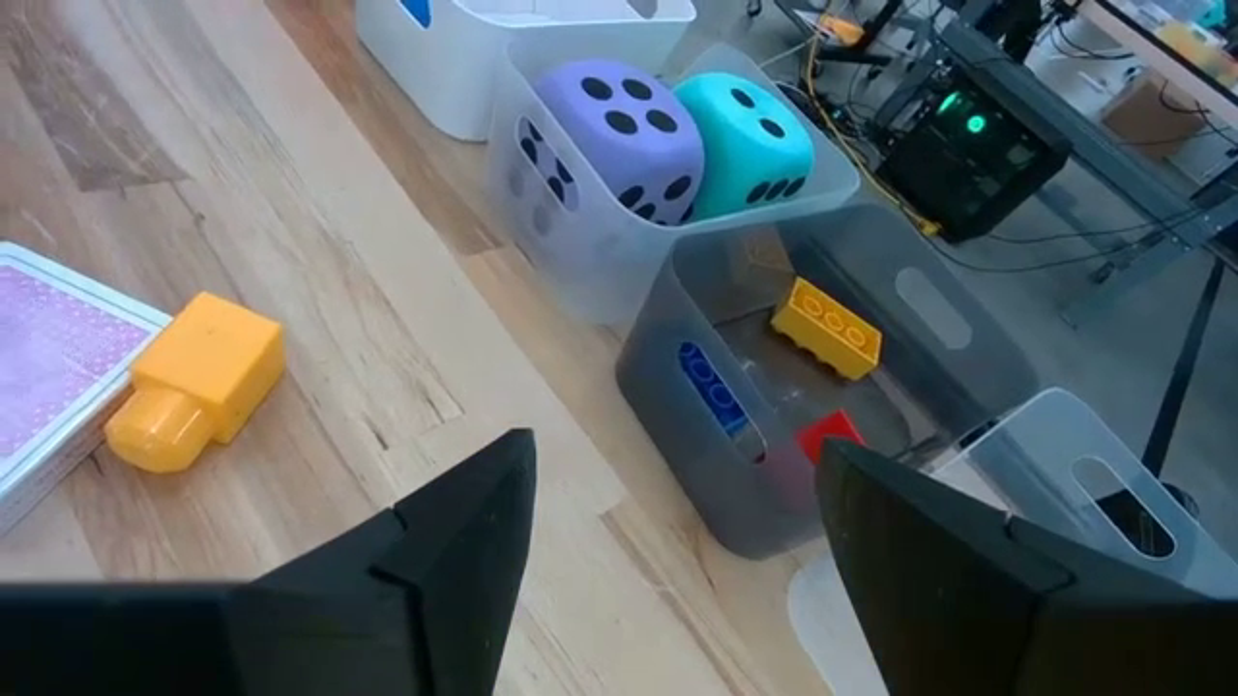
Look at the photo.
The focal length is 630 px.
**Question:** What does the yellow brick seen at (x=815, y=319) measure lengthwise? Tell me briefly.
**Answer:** Physically, the yellow brick seen at (x=815, y=319) is about 6.6 cm in length.

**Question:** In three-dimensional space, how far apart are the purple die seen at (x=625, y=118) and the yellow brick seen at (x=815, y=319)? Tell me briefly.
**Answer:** Straight-line distance, the purple die seen at (x=625, y=118) to the yellow brick seen at (x=815, y=319): 16.5 cm.

